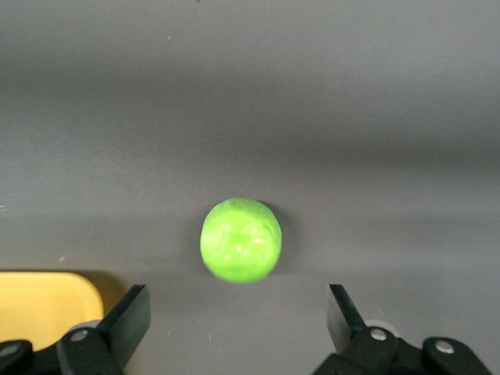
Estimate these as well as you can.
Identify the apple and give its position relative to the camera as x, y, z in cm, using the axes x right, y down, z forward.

(-0.8, 4.0, 23.6)

